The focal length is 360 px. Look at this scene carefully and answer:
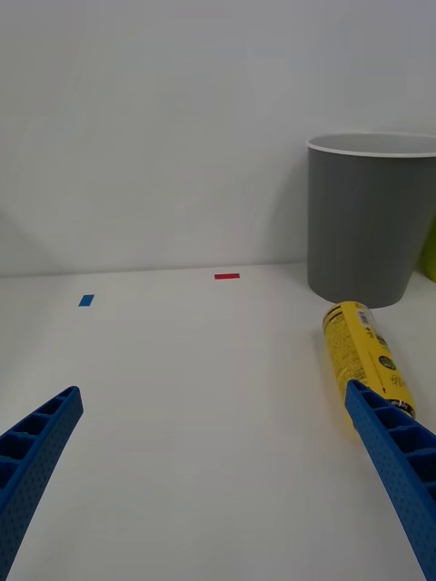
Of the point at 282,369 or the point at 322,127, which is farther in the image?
the point at 322,127

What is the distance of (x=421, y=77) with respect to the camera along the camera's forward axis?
54.3cm

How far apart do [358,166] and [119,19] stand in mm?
386

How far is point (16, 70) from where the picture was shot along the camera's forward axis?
518 millimetres

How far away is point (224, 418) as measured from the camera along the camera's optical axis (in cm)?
37.6

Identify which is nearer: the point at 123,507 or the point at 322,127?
the point at 123,507

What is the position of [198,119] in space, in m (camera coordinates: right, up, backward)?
(-0.029, 0.273, -0.561)

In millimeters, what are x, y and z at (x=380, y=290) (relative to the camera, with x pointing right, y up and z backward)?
(244, 2, -531)

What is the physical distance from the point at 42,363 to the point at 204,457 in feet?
0.853

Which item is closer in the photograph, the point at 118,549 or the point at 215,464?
the point at 118,549

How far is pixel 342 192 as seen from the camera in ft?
1.541

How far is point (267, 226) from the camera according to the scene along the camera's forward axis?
659mm

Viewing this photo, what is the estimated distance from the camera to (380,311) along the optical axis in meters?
0.540

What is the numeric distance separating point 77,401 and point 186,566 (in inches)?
8.16

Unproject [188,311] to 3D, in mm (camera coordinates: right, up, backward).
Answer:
(-44, -30, -562)

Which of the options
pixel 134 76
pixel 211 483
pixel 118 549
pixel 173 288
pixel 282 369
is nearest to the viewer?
pixel 118 549

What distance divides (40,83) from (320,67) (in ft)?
1.374

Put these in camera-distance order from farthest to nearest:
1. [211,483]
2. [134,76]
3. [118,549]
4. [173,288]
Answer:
[173,288] > [134,76] > [211,483] > [118,549]

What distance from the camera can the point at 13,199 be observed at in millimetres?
615

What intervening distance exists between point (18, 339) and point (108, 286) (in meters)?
0.180

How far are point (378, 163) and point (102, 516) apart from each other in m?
0.466

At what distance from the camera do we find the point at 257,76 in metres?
0.534

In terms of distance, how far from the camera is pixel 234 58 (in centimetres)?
52.1
